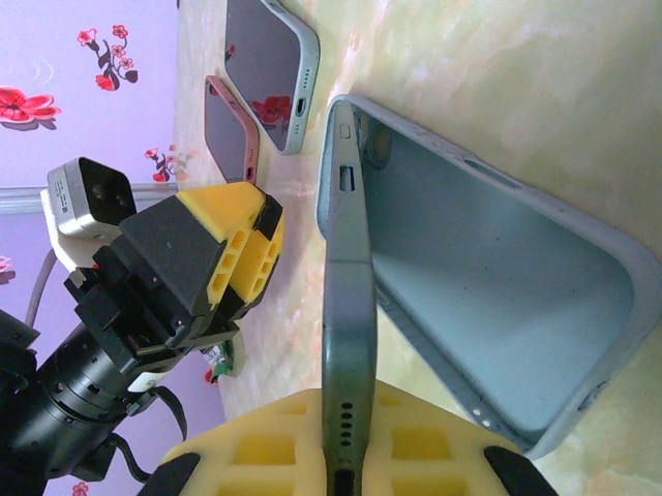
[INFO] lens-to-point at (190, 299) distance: 18.7 cm
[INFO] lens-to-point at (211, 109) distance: 39.9 cm
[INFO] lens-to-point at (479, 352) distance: 13.5 cm
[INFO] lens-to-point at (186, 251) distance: 19.0 cm
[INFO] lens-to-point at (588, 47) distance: 9.5 cm
